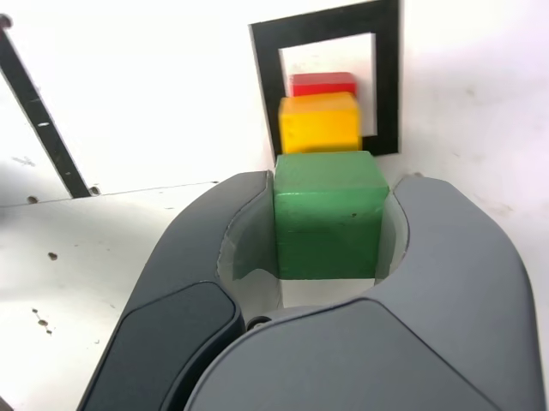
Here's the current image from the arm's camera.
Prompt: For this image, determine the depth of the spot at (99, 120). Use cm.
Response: 26.3 cm.

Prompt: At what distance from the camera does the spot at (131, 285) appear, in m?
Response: 0.357 m.

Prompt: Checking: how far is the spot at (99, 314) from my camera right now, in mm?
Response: 386 mm.

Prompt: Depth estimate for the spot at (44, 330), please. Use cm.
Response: 40.7 cm.

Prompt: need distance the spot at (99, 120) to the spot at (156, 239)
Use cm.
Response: 11.9 cm.

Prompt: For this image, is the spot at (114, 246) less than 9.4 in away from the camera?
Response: No.

